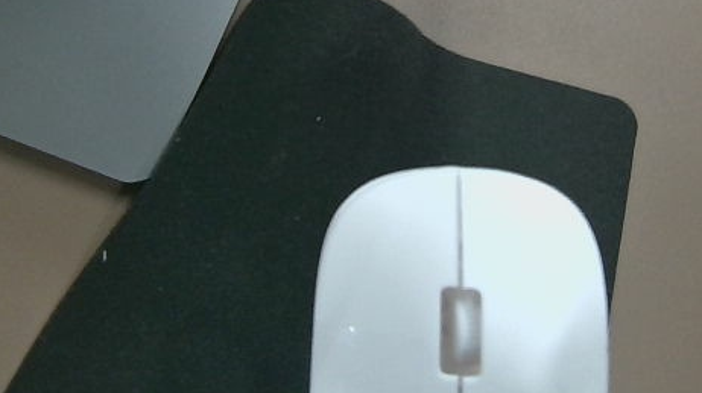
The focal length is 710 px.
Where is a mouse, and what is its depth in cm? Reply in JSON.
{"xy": [493, 263], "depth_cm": 12.3}
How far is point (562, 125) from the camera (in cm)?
26.7
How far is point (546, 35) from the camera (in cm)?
27.3
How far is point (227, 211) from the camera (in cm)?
21.6
